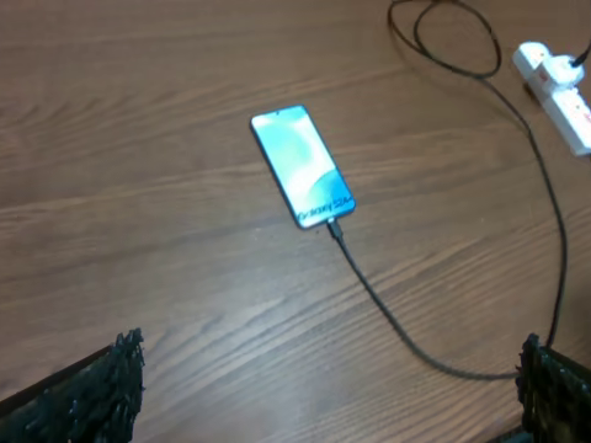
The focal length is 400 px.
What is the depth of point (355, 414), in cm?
39.2
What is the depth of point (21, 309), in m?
0.361
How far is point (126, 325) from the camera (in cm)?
37.6
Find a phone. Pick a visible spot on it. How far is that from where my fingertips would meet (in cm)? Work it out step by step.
Where the fingertips would meet: at (330, 363), depth: about 9.5 cm
Phone: at (318, 197), depth: about 46.9 cm
Forward = object depth - fingertip depth = 46.9 - 9.5 = 37.4 cm
Right of the fingertips: about -1.8 cm
Down from the fingertips: about -6.3 cm
Total distance = sqrt(forward^2 + right^2 + down^2) = sqrt(37.4^2 + (-1.8)^2 + (-6.3)^2) = 38.0 cm
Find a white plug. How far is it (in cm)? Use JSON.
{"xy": [548, 71], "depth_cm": 59.9}
